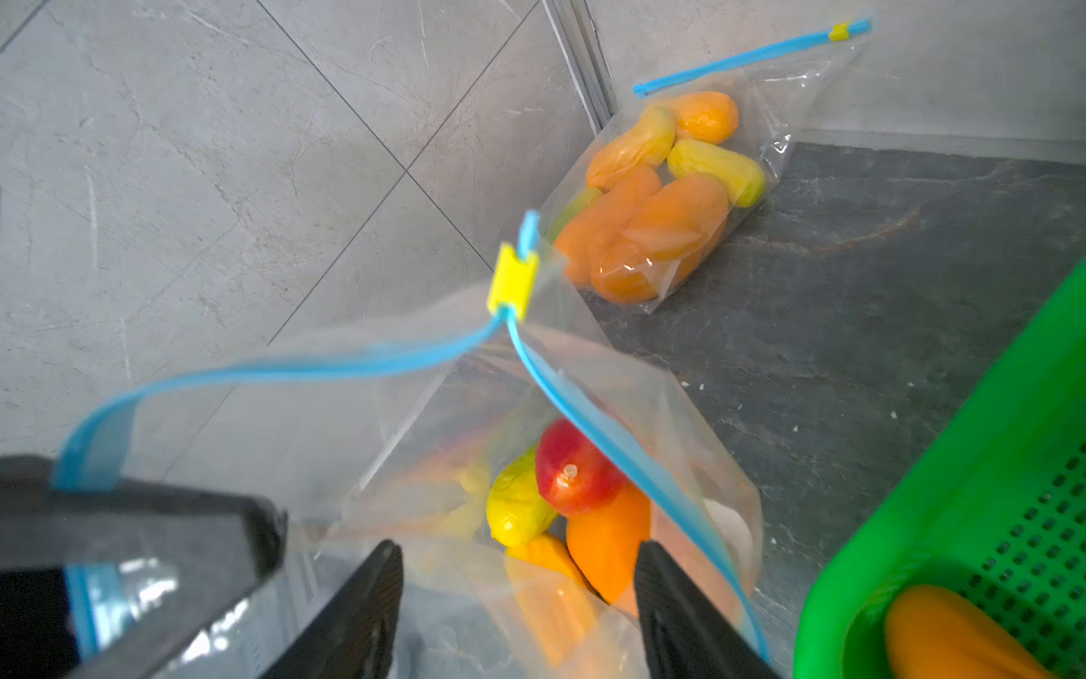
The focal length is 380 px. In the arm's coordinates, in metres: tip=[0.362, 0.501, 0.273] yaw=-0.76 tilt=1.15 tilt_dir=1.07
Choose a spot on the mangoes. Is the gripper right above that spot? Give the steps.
Mangoes: at (605, 546)
Where the gripper would land: (695, 605)
Gap right in the image: about -0.040 m
Gap up in the image: about 0.029 m
Image right, in the arm's axes = (cos(yaw), sin(yaw)) = (cos(-0.76), sin(-0.76)) = (0.725, -0.689)
Image up, in the arm's axes = (-sin(yaw), cos(yaw)) = (0.689, 0.725)
Move = gap right * image right + gap up * image up = -0.040 * (0.725, -0.689) + 0.029 * (0.689, 0.725) = (-0.009, 0.049) m
Goal = tip + move = (0.362, 0.501) + (-0.009, 0.049) = (0.353, 0.550) m
Distance to move = sqrt((-0.009)^2 + 0.049^2) = 0.050 m
Lined up (within 0.02 m)? 0.050 >= 0.02, so no
